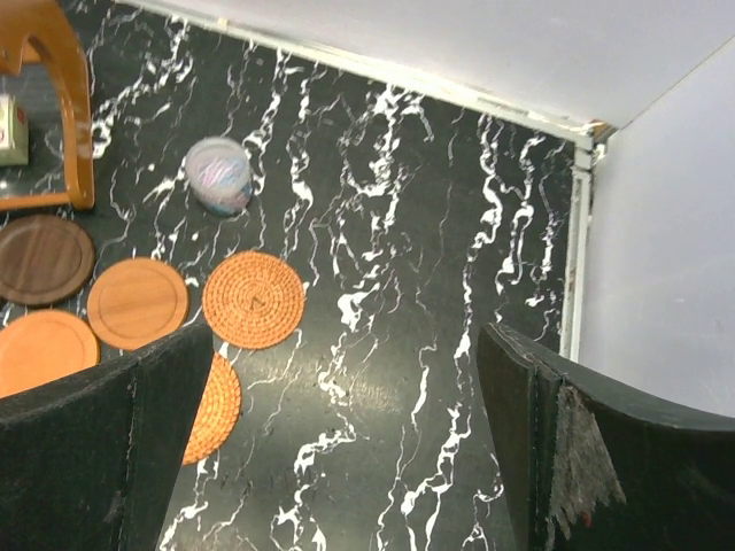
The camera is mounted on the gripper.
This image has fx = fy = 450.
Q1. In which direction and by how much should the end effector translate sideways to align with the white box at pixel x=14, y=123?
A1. Just about 31.6 centimeters left.

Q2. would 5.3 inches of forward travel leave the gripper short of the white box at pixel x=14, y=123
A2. Yes

